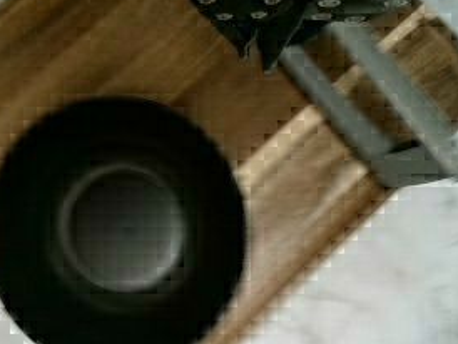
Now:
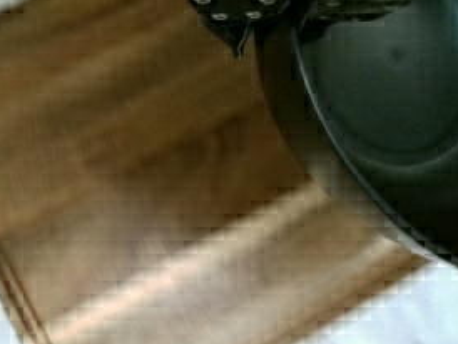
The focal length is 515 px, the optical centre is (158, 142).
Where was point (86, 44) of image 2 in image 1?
[38, 58]
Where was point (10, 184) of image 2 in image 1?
hidden
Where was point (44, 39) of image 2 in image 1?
out of view
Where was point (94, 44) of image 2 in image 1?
[46, 56]
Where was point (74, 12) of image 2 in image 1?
[21, 30]
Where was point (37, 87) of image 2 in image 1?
[4, 110]
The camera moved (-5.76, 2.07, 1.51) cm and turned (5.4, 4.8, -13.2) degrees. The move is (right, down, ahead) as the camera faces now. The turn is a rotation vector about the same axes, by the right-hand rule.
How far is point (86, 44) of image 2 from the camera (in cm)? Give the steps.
Same point in image 1: (38, 58)
Lens distortion: small
Corrected for the turn = (38, 58) rotated by (-5.4, -4.8, 13.2) degrees = (11, 75)
Shift in x = 11 - 86 = -75 px
Pixels from centre = 11 - 158 = -147 px
Depth = (focal length · move right - pixels from centre · move ahead) / shift = (515 · (-5.76) - (-147) · 1.51) / (-75) = (-2966.4 - (-221.97)) / (-75) = -2744.43 / (-75) = 36.6 cm
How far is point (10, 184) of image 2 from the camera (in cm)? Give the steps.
Same point in image 1: hidden, so can't triangulate
Depth by eye ≈ 34.6 cm
